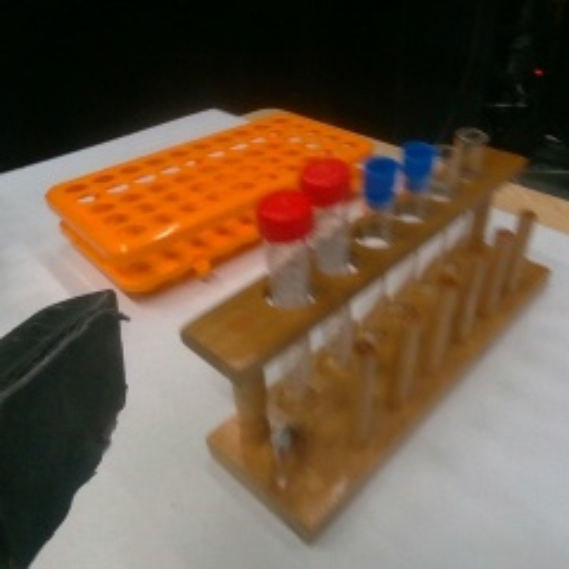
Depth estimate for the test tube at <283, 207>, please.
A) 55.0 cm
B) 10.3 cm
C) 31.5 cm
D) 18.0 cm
D) 18.0 cm
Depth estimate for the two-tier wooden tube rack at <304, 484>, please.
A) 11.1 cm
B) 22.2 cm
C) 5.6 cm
B) 22.2 cm
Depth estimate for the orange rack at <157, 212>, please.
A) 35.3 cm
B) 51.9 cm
A) 35.3 cm
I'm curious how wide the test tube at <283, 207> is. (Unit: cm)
1.4 cm
